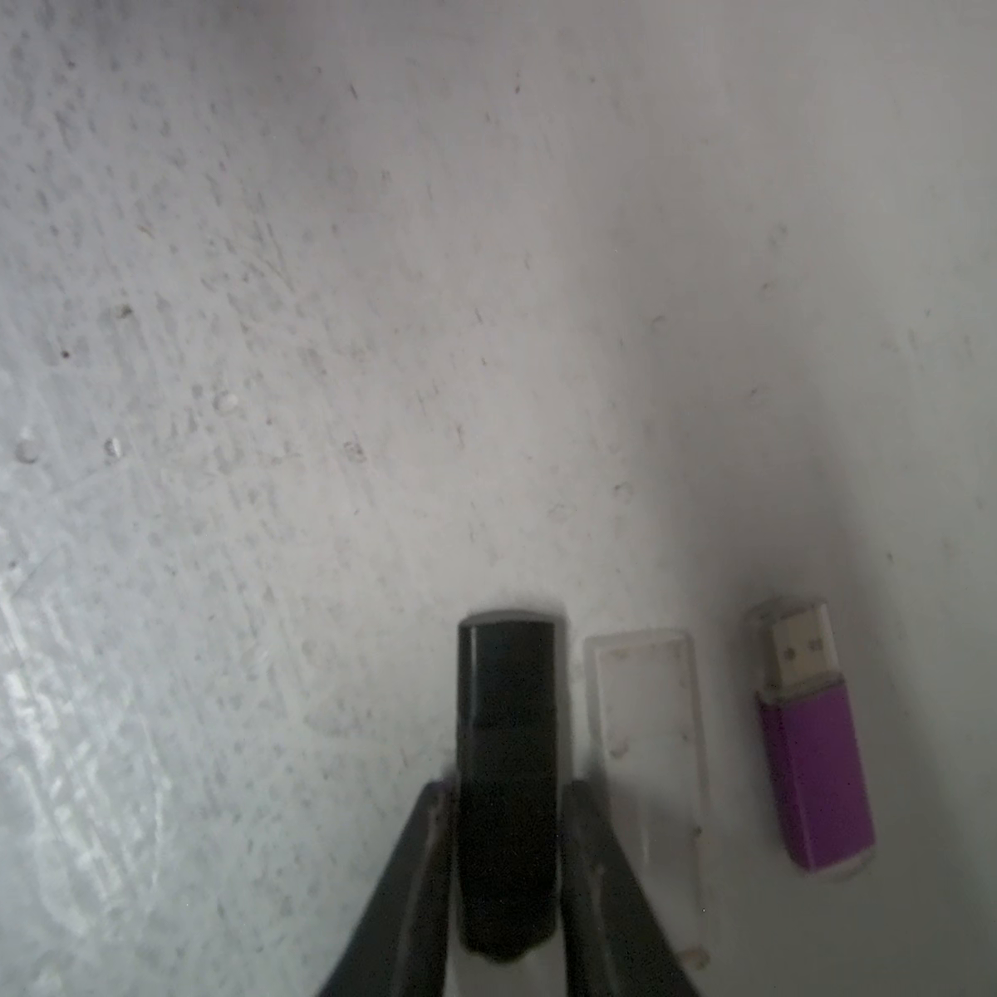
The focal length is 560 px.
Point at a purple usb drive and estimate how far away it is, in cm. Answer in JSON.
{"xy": [817, 758], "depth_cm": 10.8}
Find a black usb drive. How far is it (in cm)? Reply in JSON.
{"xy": [505, 683], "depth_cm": 9.4}
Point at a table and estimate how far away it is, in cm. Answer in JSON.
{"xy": [148, 388], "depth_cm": 9.0}
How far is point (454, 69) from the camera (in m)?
0.103
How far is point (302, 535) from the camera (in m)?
0.095
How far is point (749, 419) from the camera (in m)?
0.115
